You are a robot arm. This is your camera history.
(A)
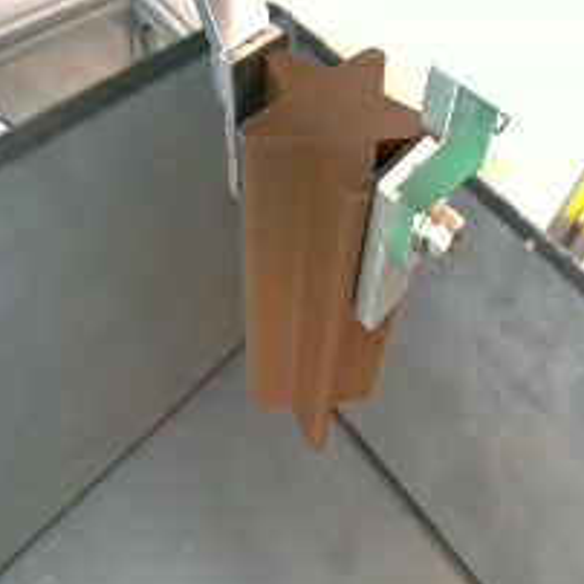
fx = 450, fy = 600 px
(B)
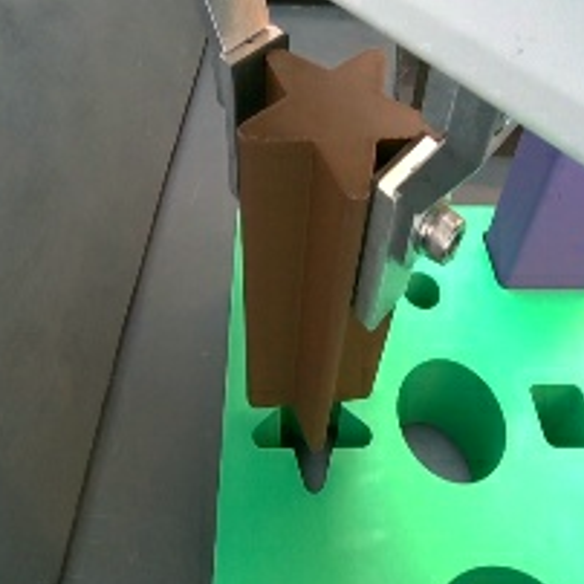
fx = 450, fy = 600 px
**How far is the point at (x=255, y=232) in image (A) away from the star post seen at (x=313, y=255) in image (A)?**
0.7 inches

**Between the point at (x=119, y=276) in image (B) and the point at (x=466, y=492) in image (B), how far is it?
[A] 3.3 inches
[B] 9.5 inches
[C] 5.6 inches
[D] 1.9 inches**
B

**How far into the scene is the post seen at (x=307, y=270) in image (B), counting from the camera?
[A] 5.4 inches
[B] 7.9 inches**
A

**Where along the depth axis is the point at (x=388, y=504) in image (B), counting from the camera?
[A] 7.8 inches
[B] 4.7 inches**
A

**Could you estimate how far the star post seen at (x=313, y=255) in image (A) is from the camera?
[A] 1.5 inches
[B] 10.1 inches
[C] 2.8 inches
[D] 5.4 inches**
D

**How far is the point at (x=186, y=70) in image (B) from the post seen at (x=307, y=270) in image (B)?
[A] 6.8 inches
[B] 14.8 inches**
B

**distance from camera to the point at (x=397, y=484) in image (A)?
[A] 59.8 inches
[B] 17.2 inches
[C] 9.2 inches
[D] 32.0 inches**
B

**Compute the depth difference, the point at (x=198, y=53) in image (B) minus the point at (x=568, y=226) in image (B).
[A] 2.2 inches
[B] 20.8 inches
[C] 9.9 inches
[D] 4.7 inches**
C

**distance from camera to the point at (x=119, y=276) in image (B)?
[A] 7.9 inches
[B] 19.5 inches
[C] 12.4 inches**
C

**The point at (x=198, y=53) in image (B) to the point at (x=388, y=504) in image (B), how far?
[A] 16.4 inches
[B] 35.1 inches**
A

